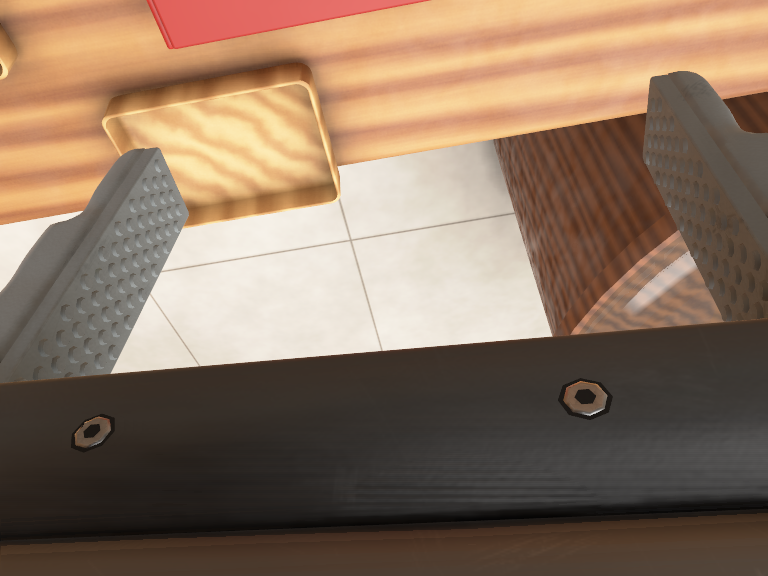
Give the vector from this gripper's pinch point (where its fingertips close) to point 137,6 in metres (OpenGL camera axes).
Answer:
(-0.173, 0.162, -0.290)

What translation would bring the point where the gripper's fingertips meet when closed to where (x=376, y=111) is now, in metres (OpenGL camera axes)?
(-0.009, 0.111, -0.368)

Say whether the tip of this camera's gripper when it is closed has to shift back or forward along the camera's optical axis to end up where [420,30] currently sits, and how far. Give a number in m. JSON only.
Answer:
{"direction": "forward", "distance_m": 0.318}

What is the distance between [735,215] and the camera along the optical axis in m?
0.097

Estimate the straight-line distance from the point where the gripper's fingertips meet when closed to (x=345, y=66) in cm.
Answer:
36.4

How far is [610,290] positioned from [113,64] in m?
0.592

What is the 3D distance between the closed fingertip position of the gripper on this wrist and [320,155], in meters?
0.405

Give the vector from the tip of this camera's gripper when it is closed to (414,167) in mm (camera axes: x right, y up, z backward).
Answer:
(71, 261, -1398)

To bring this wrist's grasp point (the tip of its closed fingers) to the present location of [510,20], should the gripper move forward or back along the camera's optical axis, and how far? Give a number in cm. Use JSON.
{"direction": "forward", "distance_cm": 31.7}

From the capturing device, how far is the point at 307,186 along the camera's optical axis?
56.3cm

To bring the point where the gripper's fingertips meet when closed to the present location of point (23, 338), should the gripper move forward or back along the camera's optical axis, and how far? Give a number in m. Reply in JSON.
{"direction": "back", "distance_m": 0.046}

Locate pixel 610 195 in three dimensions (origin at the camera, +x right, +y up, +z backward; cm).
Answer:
(32.2, 13.2, -90.6)

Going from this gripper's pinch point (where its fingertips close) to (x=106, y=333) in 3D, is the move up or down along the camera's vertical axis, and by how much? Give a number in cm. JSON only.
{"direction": "down", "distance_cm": 4.1}

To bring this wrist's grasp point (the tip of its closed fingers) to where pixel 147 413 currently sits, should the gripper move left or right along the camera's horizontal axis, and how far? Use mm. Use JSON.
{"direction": "left", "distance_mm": 28}

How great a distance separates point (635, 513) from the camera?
0.053 m

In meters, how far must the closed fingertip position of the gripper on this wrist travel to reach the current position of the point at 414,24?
0.353

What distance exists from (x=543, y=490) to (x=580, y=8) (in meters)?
0.484

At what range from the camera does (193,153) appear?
1.743 feet

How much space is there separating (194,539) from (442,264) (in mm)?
1774

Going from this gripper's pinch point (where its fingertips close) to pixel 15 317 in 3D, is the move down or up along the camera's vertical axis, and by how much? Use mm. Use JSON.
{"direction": "down", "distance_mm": 37}
